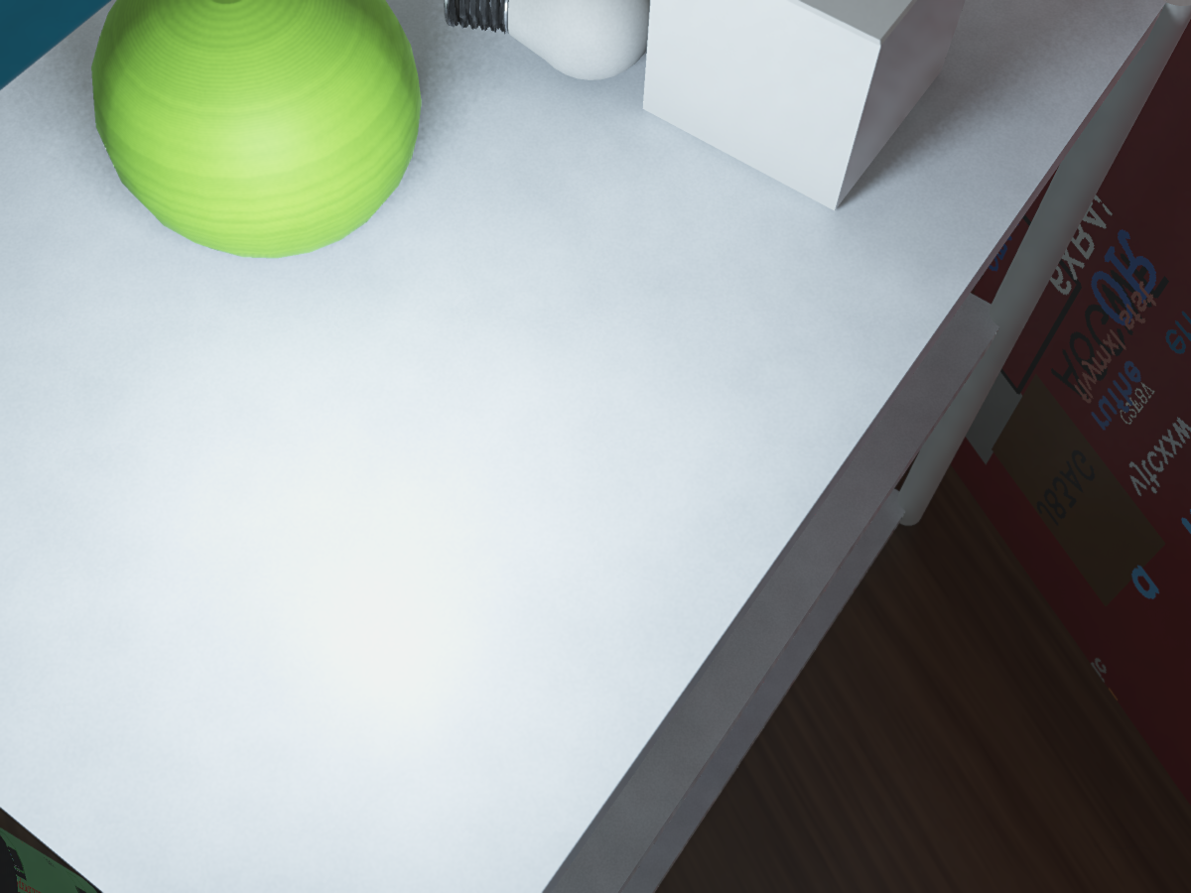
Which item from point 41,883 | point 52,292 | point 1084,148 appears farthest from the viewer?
point 41,883

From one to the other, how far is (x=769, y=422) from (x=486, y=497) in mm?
68

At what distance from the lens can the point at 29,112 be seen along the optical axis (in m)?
0.357

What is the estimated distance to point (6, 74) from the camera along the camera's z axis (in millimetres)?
1661

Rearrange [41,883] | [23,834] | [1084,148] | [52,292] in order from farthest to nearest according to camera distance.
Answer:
[23,834]
[41,883]
[1084,148]
[52,292]

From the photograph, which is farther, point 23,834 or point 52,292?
point 23,834

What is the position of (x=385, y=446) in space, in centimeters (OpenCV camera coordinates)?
(-4.8, 0.0, 31.2)

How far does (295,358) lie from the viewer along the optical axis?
322 millimetres

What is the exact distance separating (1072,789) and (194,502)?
18.57 inches

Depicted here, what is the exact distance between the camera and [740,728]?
0.623 meters

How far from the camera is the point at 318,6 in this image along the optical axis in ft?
0.947

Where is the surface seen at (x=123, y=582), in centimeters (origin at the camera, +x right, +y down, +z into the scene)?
(-10.2, 3.0, 29.5)

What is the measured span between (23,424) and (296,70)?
10.5 cm

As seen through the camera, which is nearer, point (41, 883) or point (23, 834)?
point (41, 883)

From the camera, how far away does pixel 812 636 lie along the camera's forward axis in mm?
645

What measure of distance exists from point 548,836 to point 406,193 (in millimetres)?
166

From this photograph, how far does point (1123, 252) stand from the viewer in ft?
1.679

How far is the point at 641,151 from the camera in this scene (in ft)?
1.163

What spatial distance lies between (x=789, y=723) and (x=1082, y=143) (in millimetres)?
311

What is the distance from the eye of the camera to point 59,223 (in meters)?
0.340

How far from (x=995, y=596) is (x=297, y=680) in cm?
46.8

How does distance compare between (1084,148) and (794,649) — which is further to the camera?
(794,649)

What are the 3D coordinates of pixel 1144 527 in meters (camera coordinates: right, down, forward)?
(0.231, 0.034, 0.570)
